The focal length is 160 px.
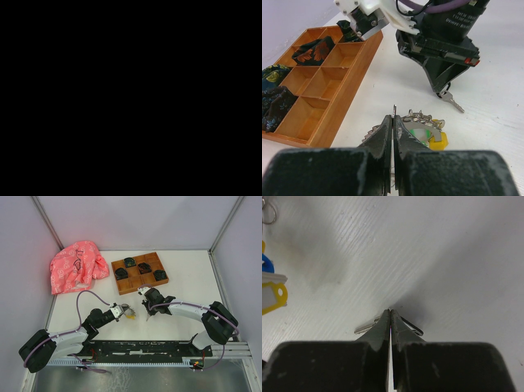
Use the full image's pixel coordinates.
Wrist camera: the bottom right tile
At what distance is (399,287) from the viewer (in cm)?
16.5

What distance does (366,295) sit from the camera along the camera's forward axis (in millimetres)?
169

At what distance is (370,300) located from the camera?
0.171 meters

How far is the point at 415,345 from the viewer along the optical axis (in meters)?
0.034

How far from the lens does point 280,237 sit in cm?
15.4

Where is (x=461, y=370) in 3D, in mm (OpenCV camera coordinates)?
(13, 15, 31)

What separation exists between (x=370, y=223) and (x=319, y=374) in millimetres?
143

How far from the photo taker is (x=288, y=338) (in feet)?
0.623

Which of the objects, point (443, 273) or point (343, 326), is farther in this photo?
point (343, 326)

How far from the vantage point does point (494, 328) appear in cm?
17.5

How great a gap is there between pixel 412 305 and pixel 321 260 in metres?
0.103

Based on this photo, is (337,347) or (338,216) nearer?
(337,347)

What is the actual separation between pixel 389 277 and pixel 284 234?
11.0 cm

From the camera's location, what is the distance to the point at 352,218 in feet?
0.480

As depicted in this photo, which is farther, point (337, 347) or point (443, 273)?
point (443, 273)

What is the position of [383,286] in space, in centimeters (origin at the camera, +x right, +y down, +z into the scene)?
(-0.9, -0.8, 16.5)

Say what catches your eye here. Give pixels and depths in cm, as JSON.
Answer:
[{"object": "blue-headed key", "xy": [266, 266], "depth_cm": 13.6}]
